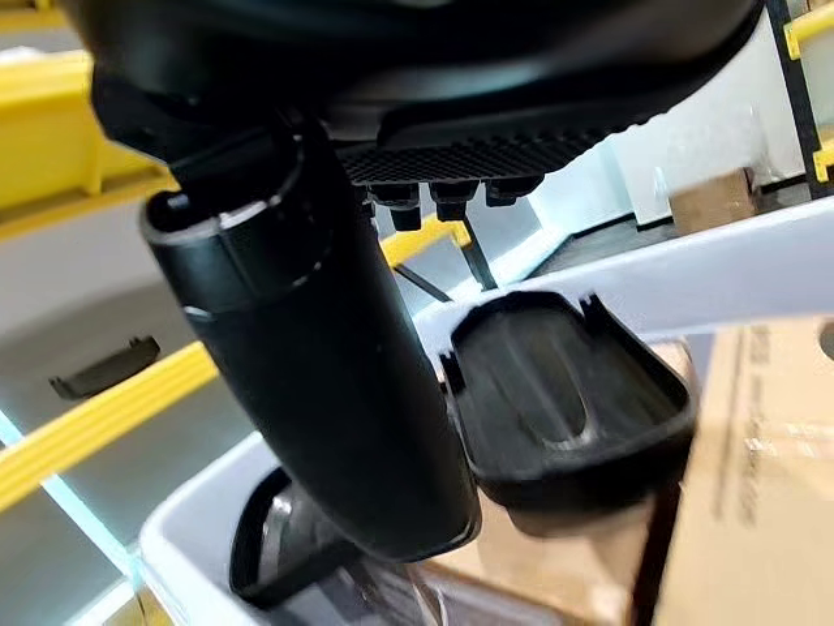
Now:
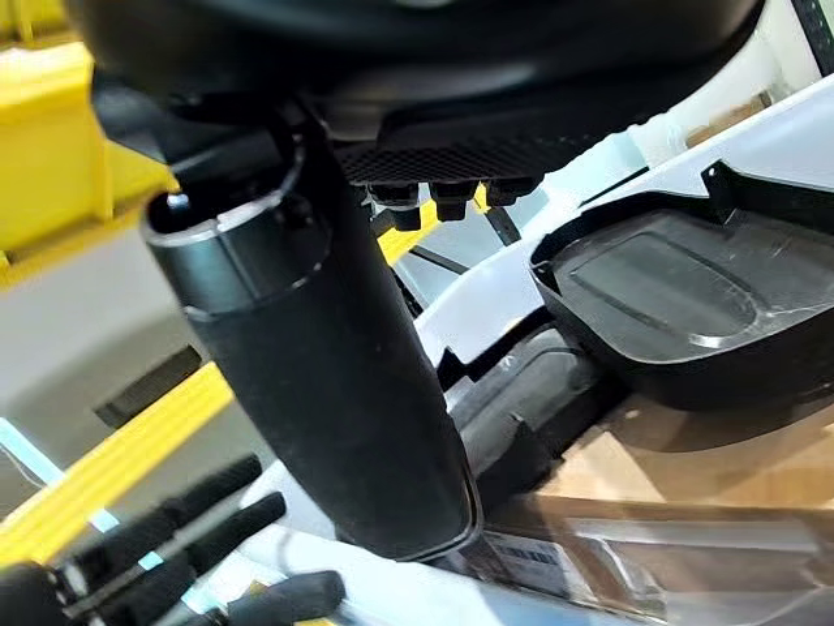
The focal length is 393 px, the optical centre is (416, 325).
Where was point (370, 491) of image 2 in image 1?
on the gripper
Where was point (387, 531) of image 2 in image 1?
on the gripper
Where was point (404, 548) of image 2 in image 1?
on the gripper
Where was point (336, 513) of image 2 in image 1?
on the gripper
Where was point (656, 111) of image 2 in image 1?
on the gripper
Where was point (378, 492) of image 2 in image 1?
on the gripper
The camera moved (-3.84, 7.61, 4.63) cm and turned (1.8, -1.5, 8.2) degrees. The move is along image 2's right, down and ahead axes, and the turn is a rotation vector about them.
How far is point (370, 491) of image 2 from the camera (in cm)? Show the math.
In image 1: it moves with the camera, so can't triangulate
Depth by eye ≈ 7.4 cm
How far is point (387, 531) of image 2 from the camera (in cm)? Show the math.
In image 1: it moves with the camera, so can't triangulate
Depth by eye ≈ 8.2 cm
